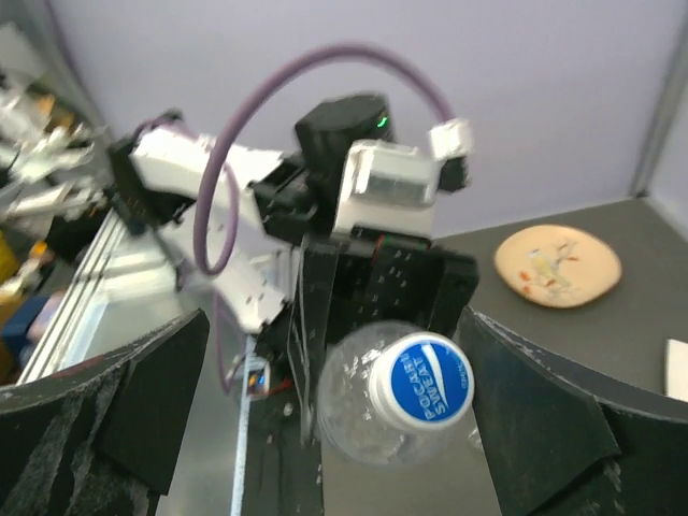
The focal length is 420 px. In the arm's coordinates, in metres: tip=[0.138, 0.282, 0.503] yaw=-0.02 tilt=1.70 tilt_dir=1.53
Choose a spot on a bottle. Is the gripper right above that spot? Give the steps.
Bottle: pixel (395, 386)
Spot straight below the gripper: (348, 375)
Offset right in the image ≈ 0.020 m
Offset up in the image ≈ -0.030 m
Image right, in the arm's axes = (cos(yaw), sin(yaw)) = (cos(-0.02), sin(-0.02)) = (1.000, -0.020)
Image up, in the arm's axes = (-sin(yaw), cos(yaw)) = (0.020, 1.000)
Move = offset right × image right + offset up × image up = 0.020 × (1.000, -0.020) + (-0.030) × (0.020, 1.000) = (0.019, -0.030) m
New position = tip + move = (0.138, 0.282) + (0.019, -0.030) = (0.157, 0.252) m
Distance to move = √(0.019² + (-0.030)²) = 0.036 m
Lined up (within 0.02 m)? 0.036 ≥ 0.02, so no
